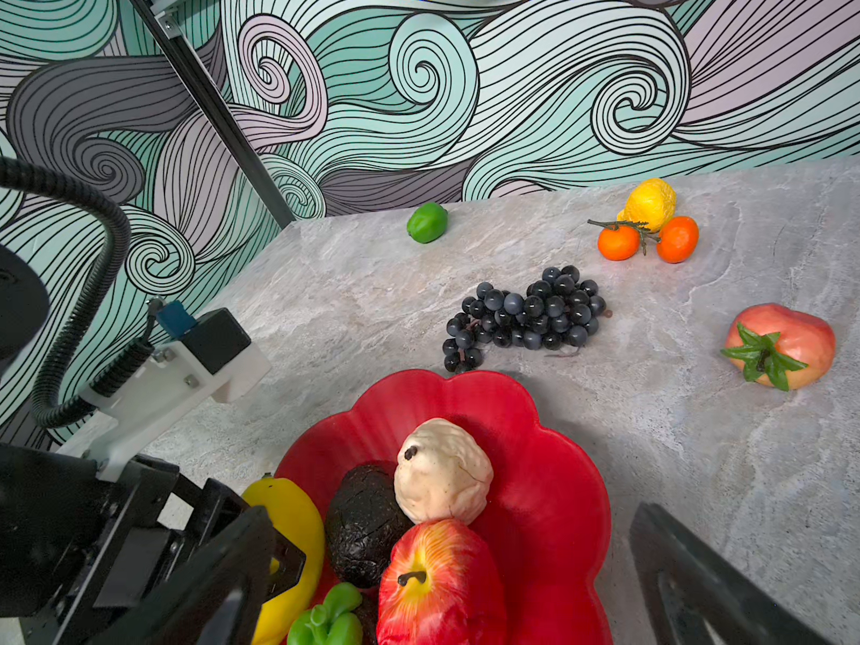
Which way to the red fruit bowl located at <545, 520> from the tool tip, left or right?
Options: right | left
right
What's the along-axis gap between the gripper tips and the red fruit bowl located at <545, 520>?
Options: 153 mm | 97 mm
97 mm
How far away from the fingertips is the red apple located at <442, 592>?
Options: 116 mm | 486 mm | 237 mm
116 mm
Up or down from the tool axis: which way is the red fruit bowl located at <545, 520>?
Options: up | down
down
